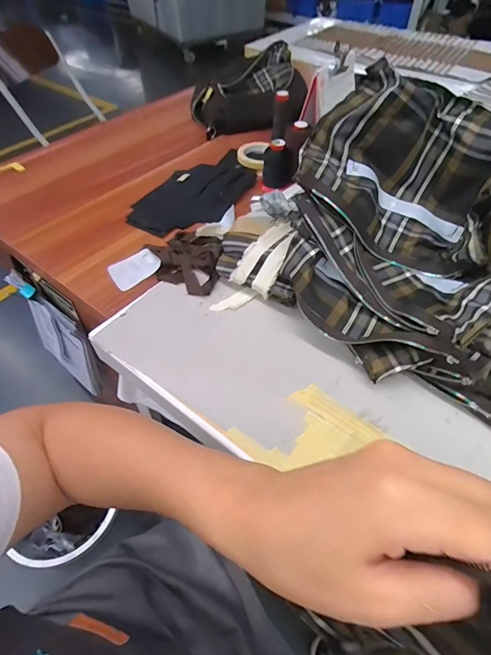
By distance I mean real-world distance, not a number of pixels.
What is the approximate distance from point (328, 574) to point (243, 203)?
2.343 feet

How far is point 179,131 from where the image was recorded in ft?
3.118

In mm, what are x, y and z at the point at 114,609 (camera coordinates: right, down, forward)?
(-169, 364, 489)

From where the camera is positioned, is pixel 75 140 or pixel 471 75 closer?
pixel 75 140

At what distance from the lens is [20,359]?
1.559 metres

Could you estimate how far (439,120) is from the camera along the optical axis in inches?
20.92

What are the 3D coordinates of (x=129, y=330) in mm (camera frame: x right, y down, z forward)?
(-169, 5, 553)

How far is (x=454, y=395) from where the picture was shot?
1.573 ft

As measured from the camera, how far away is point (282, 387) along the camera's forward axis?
1.680ft

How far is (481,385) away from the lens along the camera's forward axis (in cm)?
46.0

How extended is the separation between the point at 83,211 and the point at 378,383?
64.1 centimetres

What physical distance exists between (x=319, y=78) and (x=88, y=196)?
1.732 feet

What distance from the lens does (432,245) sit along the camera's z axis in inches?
21.48

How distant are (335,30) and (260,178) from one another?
1.120 meters

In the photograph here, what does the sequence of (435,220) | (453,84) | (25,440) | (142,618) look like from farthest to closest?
(453,84) > (435,220) > (142,618) > (25,440)

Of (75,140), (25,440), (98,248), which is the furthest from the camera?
(75,140)

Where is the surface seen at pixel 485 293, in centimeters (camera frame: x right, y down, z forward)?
(28.2, -4.0, 44.4)

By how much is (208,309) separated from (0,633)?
43.0cm

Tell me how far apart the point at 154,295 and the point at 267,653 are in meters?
0.537

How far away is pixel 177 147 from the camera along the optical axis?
35.94 inches

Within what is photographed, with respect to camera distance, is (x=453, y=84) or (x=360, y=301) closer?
(x=360, y=301)

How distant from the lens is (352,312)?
0.527 m

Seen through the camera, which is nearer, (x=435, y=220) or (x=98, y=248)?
(x=435, y=220)
